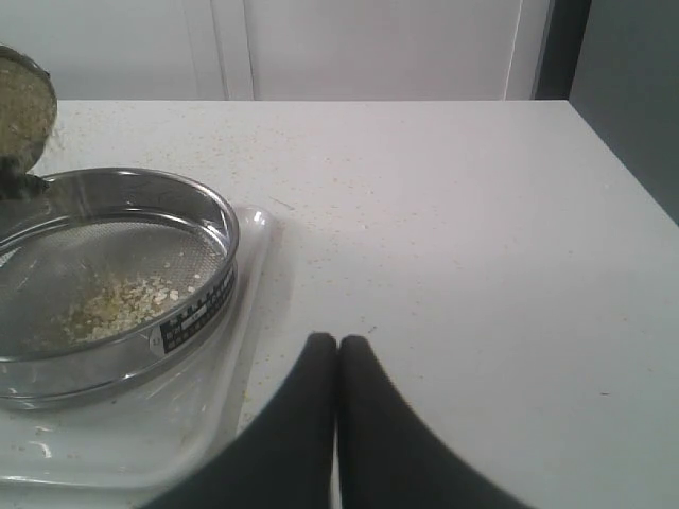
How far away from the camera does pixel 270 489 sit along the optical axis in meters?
0.061

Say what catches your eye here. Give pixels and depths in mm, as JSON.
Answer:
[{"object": "tray", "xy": [225, 366], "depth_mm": 340}, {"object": "sieve", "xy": [203, 308], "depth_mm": 341}]

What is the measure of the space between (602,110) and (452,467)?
0.831 metres

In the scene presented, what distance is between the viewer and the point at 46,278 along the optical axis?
0.416 meters

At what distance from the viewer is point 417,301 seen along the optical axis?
39.0 centimetres

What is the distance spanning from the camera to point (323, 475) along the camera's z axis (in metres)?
0.068

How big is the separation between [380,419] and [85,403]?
0.967 ft

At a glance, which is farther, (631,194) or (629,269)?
(631,194)

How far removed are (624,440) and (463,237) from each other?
0.204 metres

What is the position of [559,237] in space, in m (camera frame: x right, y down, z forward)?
(0.190, 0.005, 0.450)

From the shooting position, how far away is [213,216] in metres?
0.428

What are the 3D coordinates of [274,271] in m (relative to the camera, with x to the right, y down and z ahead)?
(-0.052, 0.033, 0.425)

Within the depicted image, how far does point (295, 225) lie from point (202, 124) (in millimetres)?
278

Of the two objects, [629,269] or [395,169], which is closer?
[629,269]

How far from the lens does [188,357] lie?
34.6cm

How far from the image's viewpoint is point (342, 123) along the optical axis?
0.668 meters

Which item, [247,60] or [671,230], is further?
[247,60]

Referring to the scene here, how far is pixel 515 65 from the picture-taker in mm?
898
